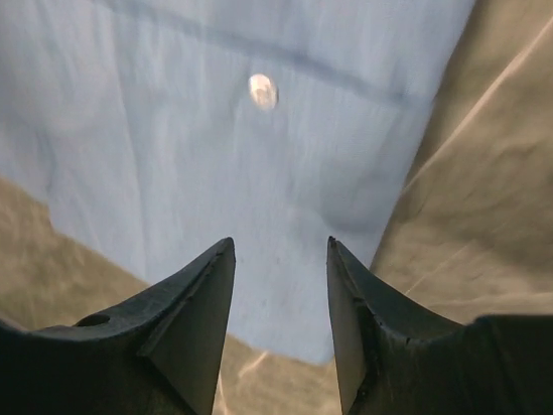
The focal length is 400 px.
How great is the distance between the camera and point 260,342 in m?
0.244

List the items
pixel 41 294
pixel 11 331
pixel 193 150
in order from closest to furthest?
pixel 11 331 → pixel 193 150 → pixel 41 294

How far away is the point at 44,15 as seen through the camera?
8.44 inches

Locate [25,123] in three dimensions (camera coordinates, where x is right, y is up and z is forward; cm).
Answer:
(-16.7, 5.6, 26.8)

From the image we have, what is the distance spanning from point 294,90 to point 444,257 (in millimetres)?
97

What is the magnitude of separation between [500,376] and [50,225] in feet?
1.148

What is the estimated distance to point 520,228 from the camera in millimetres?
149

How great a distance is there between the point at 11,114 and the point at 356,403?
291mm

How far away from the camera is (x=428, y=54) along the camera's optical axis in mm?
137

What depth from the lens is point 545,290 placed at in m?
0.154

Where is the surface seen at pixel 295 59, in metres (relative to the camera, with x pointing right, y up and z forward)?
(0.008, 0.060, 0.159)

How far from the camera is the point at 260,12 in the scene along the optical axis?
0.155 metres

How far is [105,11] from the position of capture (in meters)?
0.192

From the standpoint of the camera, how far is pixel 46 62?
0.230 m

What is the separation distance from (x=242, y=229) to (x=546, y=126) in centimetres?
14.3

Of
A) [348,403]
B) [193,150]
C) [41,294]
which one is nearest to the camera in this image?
[348,403]

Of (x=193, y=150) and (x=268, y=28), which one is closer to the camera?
(x=268, y=28)

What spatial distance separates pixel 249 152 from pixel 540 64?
0.392ft

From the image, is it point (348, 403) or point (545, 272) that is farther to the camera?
point (545, 272)

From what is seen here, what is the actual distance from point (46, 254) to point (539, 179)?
35.8 centimetres

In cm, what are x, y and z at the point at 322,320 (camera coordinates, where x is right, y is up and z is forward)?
(2.5, -6.1, 21.4)

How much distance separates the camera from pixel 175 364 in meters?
0.079

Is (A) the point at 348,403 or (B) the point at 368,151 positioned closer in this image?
(A) the point at 348,403
